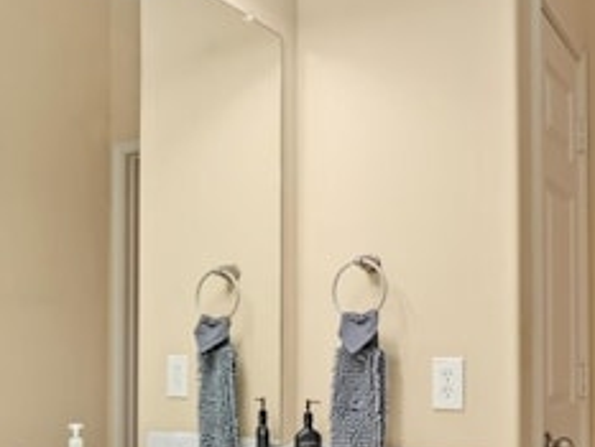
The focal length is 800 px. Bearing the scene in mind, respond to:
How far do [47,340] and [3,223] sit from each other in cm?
22

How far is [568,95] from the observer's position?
2340 mm

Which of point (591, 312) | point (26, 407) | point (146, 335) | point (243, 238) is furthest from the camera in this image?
point (591, 312)

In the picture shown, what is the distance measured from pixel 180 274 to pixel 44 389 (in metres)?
0.47

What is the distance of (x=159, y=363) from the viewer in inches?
66.1

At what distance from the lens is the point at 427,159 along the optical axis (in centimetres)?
194

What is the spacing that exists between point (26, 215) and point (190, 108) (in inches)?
23.0

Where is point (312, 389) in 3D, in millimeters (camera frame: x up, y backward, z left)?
(-432, -2025, -39)

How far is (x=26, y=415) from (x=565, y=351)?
56.9 inches

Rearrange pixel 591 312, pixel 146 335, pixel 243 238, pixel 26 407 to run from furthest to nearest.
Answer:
pixel 591 312 → pixel 243 238 → pixel 146 335 → pixel 26 407

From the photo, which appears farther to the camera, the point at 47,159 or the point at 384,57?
the point at 384,57

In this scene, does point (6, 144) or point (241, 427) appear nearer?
point (6, 144)

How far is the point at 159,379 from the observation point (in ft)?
5.49

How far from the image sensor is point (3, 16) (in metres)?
1.44

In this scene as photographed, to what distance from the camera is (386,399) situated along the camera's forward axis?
1.87 m

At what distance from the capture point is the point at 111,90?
1.65 m

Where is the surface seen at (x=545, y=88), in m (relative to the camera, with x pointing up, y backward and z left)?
(0.33, -2.07, -0.63)

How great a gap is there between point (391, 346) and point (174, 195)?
0.62 metres

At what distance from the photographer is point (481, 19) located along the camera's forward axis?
192 cm

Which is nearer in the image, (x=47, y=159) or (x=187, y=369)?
(x=47, y=159)

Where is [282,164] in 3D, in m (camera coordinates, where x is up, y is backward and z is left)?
(0.14, -2.09, 0.04)

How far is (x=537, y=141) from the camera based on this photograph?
1.95 metres

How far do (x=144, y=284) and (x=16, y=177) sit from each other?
1.20ft
